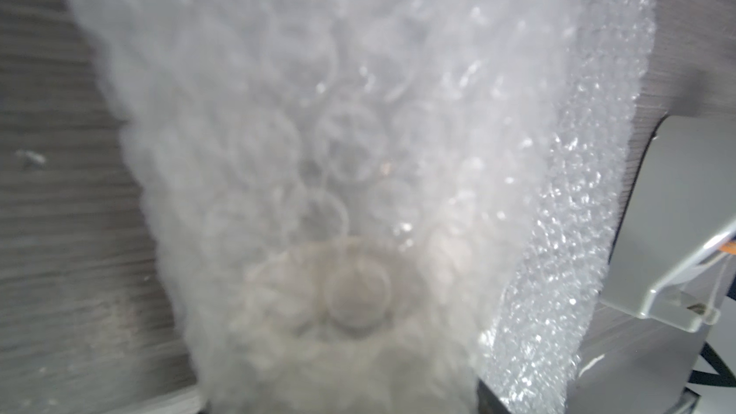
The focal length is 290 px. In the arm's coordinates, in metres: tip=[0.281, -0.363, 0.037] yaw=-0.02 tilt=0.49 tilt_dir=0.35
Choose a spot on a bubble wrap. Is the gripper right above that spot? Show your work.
Bubble wrap: pixel (548, 304)
Spot straight below the gripper: (320, 344)
Offset right in the picture ≈ 0.130 m
Offset up in the picture ≈ -0.014 m, after correcting for the viewing angle (in raw pixels, the point is above the landing spot)
Picture right, in the arm's axes = (cos(yaw), sin(yaw)) = (cos(-0.02), sin(-0.02)) = (1.000, -0.020)
Picture up, in the arm's axes = (-sin(yaw), cos(yaw)) = (0.020, 1.000)
Move = offset right * picture right + offset up * picture up = 0.130 * (1.000, -0.020) + (-0.014) * (0.020, 1.000) = (0.130, -0.017) m
New position = tip + move = (0.281, -0.363) + (0.130, -0.017) = (0.411, -0.380) m
Length of the move = sqrt(0.130^2 + (-0.017)^2) = 0.131 m
Lined up (within 0.02 m)? 0.131 >= 0.02, so no
